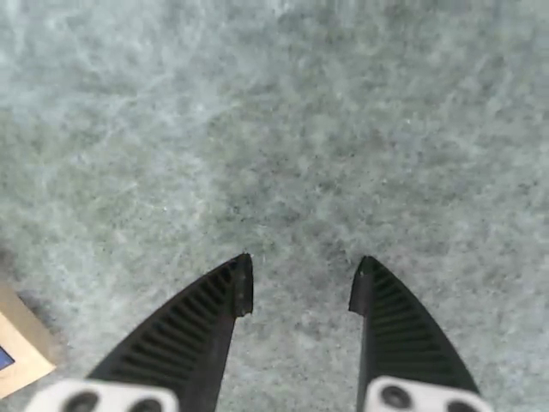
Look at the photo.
What's the as-the-crow-flies distance from the tray near 17,352 to the spot at 244,328? Use a full sentence.
Going straight from the tray near 17,352 to the spot at 244,328 covers 8.3 centimeters.
I need to know which of the spot at 84,90 and the tray near 17,352 is farther from the camera. Use a full sentence.
Comparing how far the spot at 84,90 and the tray near 17,352 are from the camera, the farther is the tray near 17,352.
How far into the scene is the spot at 176,115, counting from the camera? Tell me briefly.
The spot at 176,115 sits 11.6 centimeters from the camera.
From where the camera is, is the spot at 481,308 the more distant one compared to the spot at 363,303? Return a boolean.
true
If you stretched a string from the spot at 176,115 straight to the spot at 70,87, how long would it be? Use a full sentence.
The real-world distance between the spot at 176,115 and the spot at 70,87 is approximately 3.1 centimeters.
What's the depth of the spot at 482,275 in this frame? Use a full sentence.
Looking through the camera, the spot at 482,275 is about 12.8 centimeters away.
Is the separation between the spot at 70,87 and the camera under 20 centimeters? Return a boolean.
true
What's the range from the camera to the spot at 244,328? Use a full sentence.
The distance between the camera and the spot at 244,328 comes out to 14.1 centimeters.
